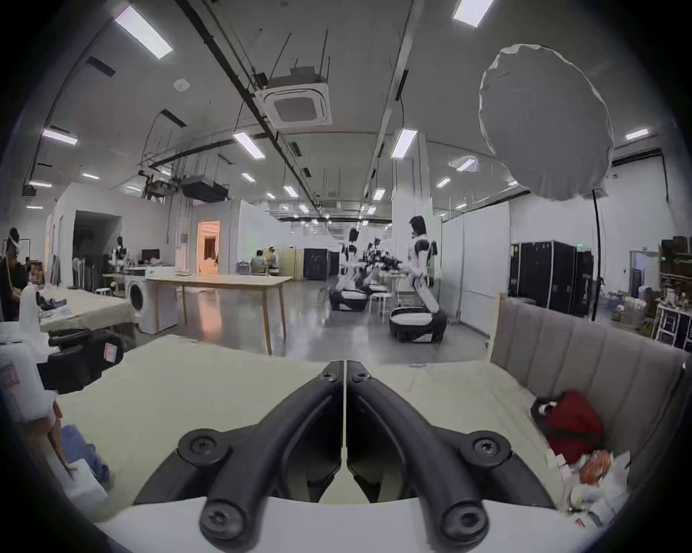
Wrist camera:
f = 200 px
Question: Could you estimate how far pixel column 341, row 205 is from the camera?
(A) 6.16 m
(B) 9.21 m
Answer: (B) 9.21 m

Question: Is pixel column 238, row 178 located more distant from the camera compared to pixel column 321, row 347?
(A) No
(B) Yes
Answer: (B) Yes

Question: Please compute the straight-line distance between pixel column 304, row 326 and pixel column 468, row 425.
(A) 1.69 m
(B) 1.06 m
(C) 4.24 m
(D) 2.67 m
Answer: (D) 2.67 m

